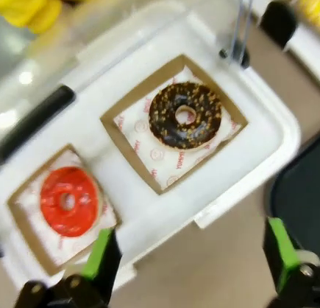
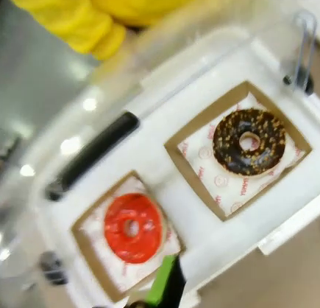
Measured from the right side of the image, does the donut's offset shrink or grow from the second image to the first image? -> Grow.
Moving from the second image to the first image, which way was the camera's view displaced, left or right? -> Right.
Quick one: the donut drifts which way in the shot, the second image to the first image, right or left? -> Left.
